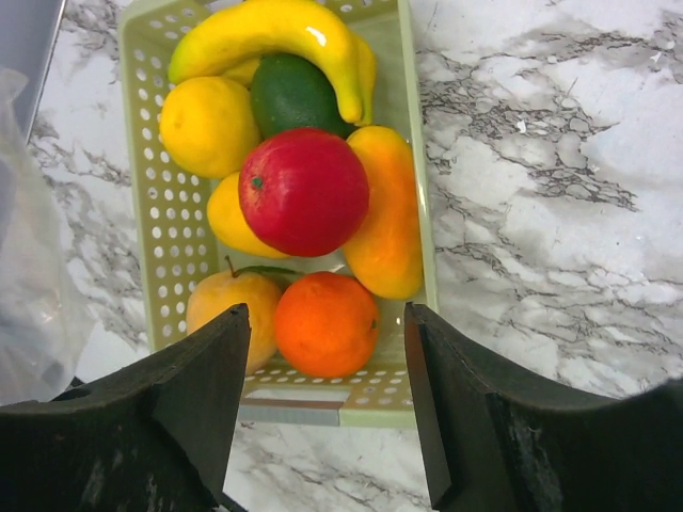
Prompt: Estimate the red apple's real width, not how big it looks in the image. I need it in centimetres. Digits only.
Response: 7.4

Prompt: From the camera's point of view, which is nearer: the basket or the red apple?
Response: red apple

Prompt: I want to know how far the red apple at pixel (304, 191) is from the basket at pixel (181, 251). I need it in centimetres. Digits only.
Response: 16.0

